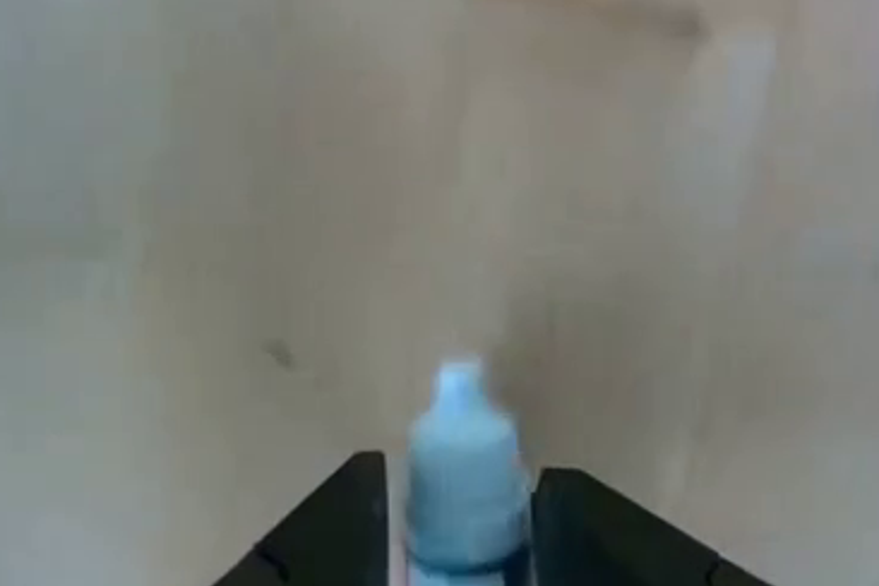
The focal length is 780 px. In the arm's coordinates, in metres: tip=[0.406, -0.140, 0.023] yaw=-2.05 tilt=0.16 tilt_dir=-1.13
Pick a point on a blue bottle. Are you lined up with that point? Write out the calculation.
Blue bottle: pixel (464, 527)
Where the gripper would land: (469, 492)
Offset right in the image ~ -0.003 m
Offset up in the image ~ -0.001 m
Image right, in the arm's axes = (cos(yaw), sin(yaw)) = (cos(-2.05), sin(-2.05)) = (-0.461, -0.887)
Image up, in the arm's axes = (-sin(yaw), cos(yaw)) = (0.887, -0.461)
Move = offset right * image right + offset up * image up = -0.003 * (-0.461, -0.887) + (-0.001) * (0.887, -0.461) = (0.000, 0.003) m
New position = tip + move = (0.406, -0.140) + (0.000, 0.003) = (0.406, -0.137) m
Length of the move = sqrt(0.000**2 + 0.003**2) = 0.003 m
Lined up (within 0.02 m)? 0.003 < 0.02, so yes
